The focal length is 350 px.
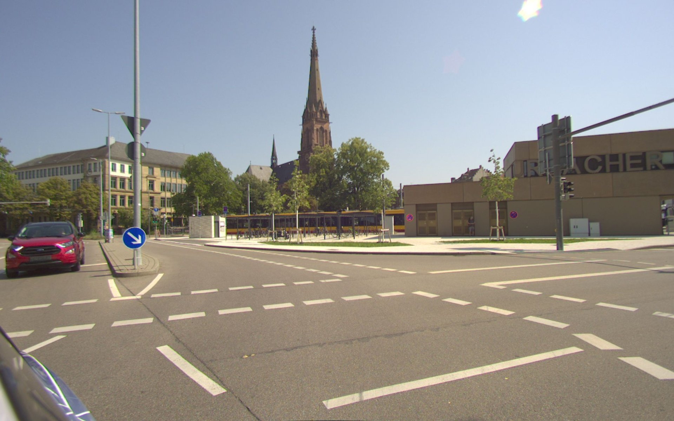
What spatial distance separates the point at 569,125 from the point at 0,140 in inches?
2574

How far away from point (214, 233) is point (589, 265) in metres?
42.0

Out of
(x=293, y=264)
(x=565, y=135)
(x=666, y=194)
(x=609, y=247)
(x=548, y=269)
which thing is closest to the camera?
(x=548, y=269)

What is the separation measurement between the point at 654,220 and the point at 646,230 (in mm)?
862

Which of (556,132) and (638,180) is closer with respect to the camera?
(556,132)

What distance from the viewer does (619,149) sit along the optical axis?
26085 millimetres

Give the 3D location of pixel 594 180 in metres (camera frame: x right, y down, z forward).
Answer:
(19.93, -2.11, 26.53)

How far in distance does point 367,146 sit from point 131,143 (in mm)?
69275

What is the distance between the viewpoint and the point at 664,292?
6.38 meters

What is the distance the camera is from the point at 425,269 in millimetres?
9597

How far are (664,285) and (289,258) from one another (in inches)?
412

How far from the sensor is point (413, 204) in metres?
31.3

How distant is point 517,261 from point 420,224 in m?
20.0

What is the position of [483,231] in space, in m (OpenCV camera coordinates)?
(12.67, 1.76, 29.15)

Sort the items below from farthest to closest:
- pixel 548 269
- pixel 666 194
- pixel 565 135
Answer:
pixel 666 194 → pixel 565 135 → pixel 548 269

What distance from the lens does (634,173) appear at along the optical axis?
25683 millimetres

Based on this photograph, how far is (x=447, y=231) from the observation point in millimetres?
30166

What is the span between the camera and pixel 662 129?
82.7 ft

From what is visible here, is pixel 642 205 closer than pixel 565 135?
No

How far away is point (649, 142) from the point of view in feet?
83.3

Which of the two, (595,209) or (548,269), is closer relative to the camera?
(548,269)

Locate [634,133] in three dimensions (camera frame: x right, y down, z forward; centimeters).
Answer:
(2226, -539, 2575)

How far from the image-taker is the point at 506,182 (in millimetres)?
22975
